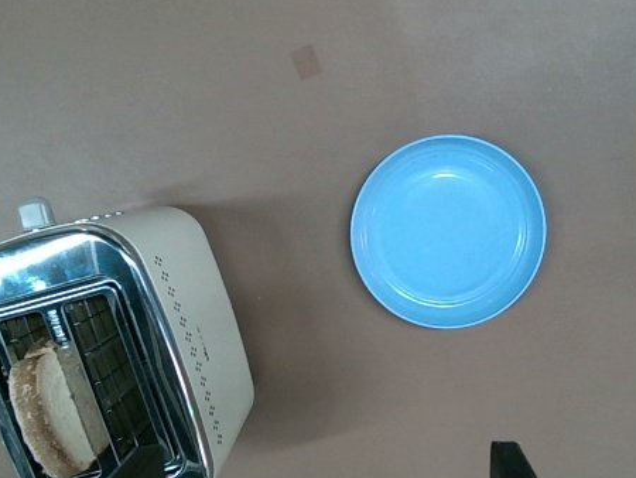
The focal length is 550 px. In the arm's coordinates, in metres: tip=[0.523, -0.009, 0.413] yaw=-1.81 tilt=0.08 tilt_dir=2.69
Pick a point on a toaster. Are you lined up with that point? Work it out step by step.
Toaster: pixel (125, 289)
Spot straight below the gripper: (363, 241)
Offset right in the picture ≈ -0.173 m
Offset up in the picture ≈ -0.006 m
Picture right, in the arm's axes = (cos(yaw), sin(yaw)) = (cos(-1.81), sin(-1.81)) = (-0.237, -0.972)
Picture up, in the arm's axes = (-sin(yaw), cos(yaw)) = (0.972, -0.237)
Move = offset right * picture right + offset up * picture up = -0.173 * (-0.237, -0.972) + (-0.006) * (0.972, -0.237) = (0.035, 0.170) m
New position = tip + move = (0.523, -0.009) + (0.035, 0.170) = (0.558, 0.161) m
Length of the move = sqrt(0.035^2 + 0.170^2) = 0.174 m
Lined up (within 0.02 m)? 0.174 >= 0.02, so no
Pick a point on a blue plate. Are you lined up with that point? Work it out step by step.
Blue plate: pixel (448, 229)
Spot straight below the gripper: (363, 241)
Offset right in the picture ≈ 0.088 m
Offset up in the picture ≈ 0.009 m
Picture right, in the arm's axes = (cos(yaw), sin(yaw)) = (cos(-1.81), sin(-1.81)) = (-0.237, -0.972)
Picture up, in the arm's axes = (-sin(yaw), cos(yaw)) = (0.972, -0.237)
Move = offset right * picture right + offset up * picture up = 0.088 * (-0.237, -0.972) + 0.009 * (0.972, -0.237) = (-0.012, -0.088) m
New position = tip + move = (0.523, -0.009) + (-0.012, -0.088) = (0.511, -0.097) m
Length of the move = sqrt((-0.012)^2 + (-0.088)^2) = 0.089 m
Lined up (within 0.02 m)? 0.089 >= 0.02, so no
